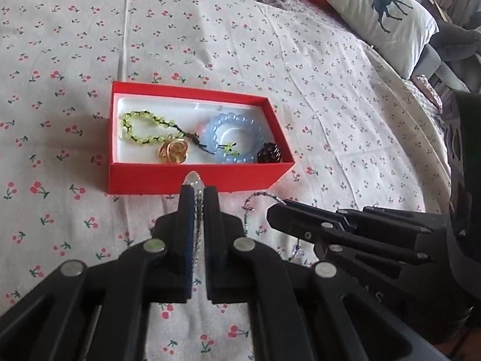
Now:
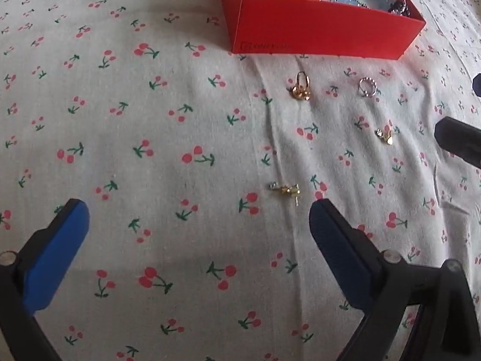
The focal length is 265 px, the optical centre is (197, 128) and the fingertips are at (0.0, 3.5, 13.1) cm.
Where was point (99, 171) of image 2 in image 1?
[7, 283]
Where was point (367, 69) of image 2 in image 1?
[230, 205]
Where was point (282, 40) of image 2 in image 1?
[149, 188]
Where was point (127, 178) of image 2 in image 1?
[25, 290]
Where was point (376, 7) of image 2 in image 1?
[247, 149]
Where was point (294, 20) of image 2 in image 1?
[157, 177]
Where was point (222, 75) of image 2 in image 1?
[95, 217]
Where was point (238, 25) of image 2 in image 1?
[110, 180]
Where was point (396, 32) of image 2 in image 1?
[263, 173]
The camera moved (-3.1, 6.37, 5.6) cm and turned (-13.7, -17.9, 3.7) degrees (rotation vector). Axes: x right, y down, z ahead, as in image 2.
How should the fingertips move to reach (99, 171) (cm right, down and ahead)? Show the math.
Match in image 1: (7, 283)
Lens distortion: too large to triangulate
Depth by eye ≈ 15.0 cm
Right of the camera ≈ -5.8 cm
Down from the camera ≈ 2.6 cm
From the fingertips = (right, down, depth) − fingertips = (-5.8, 2.6, 15.0) − (0.0, 3.5, 13.1) = (-5.8, -0.9, 1.9) cm
Between the fingers? no
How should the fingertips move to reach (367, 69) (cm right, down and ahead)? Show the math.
Match in image 1: (230, 205)
Lens distortion: too large to triangulate
Depth by eye ≈ 19.2 cm
Right of the camera ≈ 14.9 cm
Down from the camera ≈ -5.1 cm
From the fingertips = (right, down, depth) − fingertips = (14.9, -5.1, 19.2) − (0.0, 3.5, 13.1) = (14.9, -8.6, 6.1) cm
Between the fingers? no
